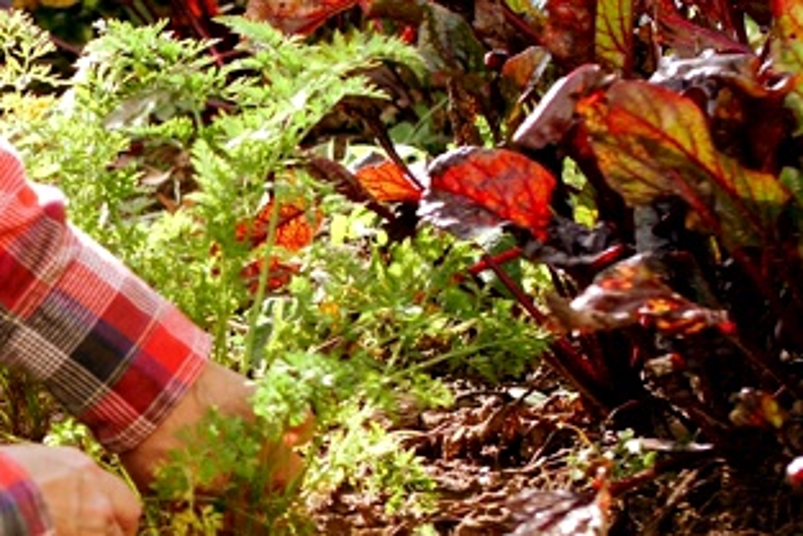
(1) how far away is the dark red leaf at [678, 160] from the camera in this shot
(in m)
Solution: 1.74 metres.
